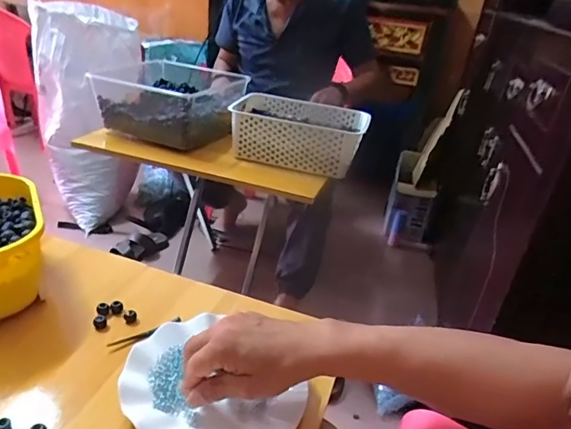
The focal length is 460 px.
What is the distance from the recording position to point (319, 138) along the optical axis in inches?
40.36

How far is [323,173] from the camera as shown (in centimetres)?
106.0

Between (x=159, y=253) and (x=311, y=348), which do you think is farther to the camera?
(x=159, y=253)

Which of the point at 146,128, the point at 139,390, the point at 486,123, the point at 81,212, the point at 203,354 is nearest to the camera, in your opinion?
the point at 203,354

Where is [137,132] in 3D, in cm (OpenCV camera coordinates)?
(-35.8, -19.7, 110.4)

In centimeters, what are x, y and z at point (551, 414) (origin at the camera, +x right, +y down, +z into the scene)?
(22.4, 17.0, 39.0)

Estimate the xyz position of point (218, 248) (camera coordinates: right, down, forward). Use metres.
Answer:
(-0.246, 0.125, 1.644)

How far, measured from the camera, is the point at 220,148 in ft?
3.723

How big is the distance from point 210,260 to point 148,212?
0.338m

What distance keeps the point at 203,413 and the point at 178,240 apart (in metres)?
1.294

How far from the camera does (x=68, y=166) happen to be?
165.4cm

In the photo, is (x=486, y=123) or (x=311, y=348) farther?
(x=486, y=123)

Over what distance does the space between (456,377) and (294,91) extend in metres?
1.438

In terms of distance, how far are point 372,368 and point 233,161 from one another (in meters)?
0.737

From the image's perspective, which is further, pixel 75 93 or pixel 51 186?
pixel 51 186

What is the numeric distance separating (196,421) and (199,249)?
4.054 ft

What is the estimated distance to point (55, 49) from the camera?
154.6 cm

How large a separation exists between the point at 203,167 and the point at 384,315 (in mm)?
933

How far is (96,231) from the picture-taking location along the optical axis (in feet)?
5.525

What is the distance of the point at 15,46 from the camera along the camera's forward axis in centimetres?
214.9

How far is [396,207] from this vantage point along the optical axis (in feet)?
6.324

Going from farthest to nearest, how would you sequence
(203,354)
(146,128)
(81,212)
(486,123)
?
(81,212) → (486,123) → (146,128) → (203,354)

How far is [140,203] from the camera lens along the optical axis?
188.6 cm
